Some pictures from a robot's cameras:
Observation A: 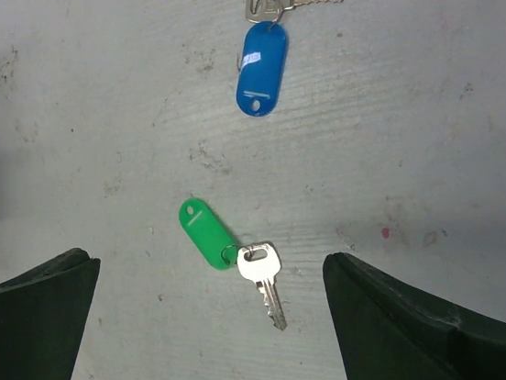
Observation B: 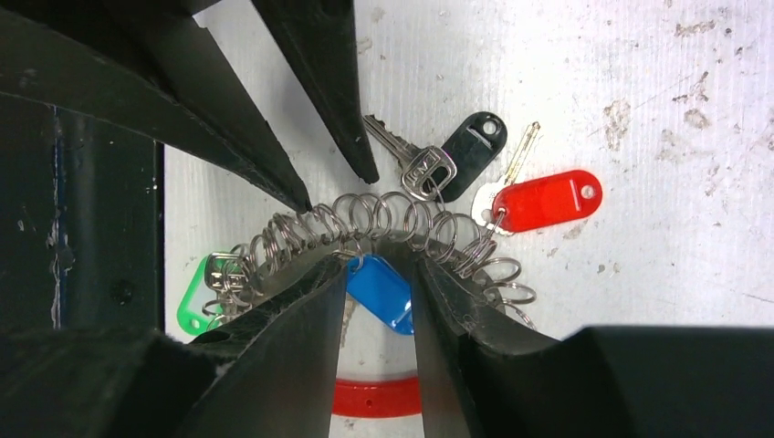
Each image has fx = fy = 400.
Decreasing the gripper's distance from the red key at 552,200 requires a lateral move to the right.
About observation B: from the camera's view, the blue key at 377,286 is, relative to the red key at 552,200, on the left.
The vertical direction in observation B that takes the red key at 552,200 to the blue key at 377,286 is down.
